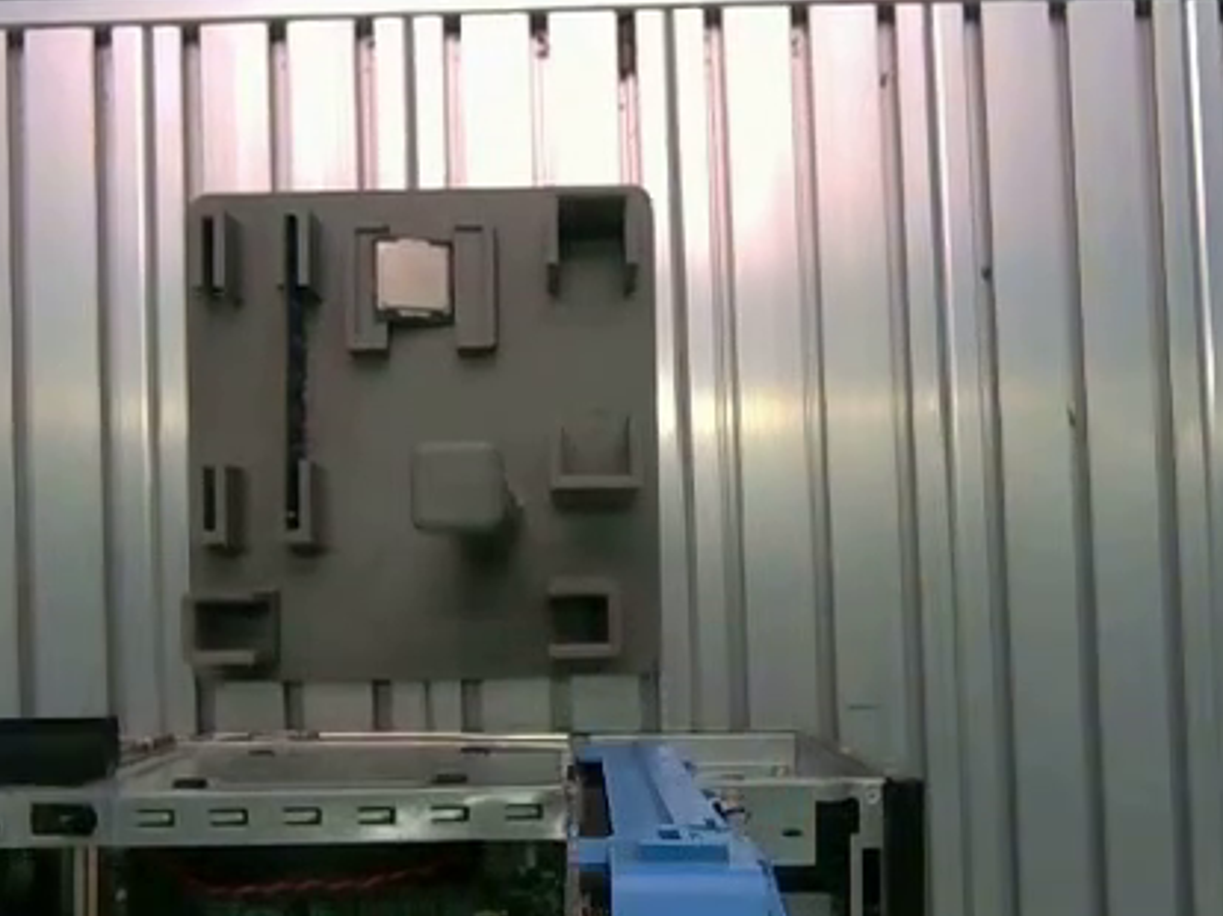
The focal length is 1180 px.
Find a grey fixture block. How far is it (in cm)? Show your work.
Pixel: (420, 385)
Opposite edges: (423, 193), (423, 678)
Span in pixels = 678 - 193 = 485 px
Real span ≈ 21.6 cm
Depth = focal length × real span / span in pixels = 1180 × 21.6 / 485 = 52.6 cm
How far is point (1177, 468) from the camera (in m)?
0.533
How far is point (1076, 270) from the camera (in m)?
0.536
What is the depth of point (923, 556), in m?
0.530
